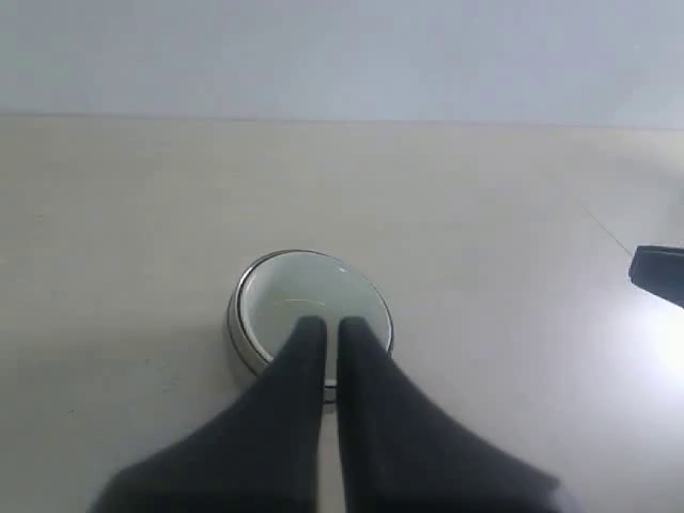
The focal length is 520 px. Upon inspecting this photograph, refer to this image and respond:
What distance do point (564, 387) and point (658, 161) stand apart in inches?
29.61

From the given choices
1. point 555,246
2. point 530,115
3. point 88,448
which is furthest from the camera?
point 530,115

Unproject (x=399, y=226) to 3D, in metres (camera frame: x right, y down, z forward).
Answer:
(0.076, -0.009, 0.668)

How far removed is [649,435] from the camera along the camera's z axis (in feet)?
1.798

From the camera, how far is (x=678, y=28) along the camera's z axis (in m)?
0.899

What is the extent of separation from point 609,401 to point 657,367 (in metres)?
0.115

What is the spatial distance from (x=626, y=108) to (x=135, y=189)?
91.7 cm

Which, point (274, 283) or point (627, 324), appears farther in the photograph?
point (627, 324)

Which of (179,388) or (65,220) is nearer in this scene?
(179,388)

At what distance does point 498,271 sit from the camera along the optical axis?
0.664m

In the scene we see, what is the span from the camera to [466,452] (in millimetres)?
63

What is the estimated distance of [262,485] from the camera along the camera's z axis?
5.2 cm

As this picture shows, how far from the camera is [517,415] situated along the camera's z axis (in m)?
0.513

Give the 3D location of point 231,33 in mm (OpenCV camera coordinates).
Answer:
(-123, -225, 599)

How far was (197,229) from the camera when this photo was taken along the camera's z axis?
0.551m

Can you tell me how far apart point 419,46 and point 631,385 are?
1.632ft

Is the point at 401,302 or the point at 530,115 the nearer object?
the point at 401,302

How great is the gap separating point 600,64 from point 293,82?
0.544 metres

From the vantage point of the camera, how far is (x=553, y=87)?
0.895m

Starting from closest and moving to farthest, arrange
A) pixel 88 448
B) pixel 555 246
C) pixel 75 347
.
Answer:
pixel 88 448 < pixel 75 347 < pixel 555 246

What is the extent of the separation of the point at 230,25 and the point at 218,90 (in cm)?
8.6

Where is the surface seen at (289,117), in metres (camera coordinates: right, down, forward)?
(-0.071, -0.161, 0.733)

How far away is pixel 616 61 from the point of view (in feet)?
2.961
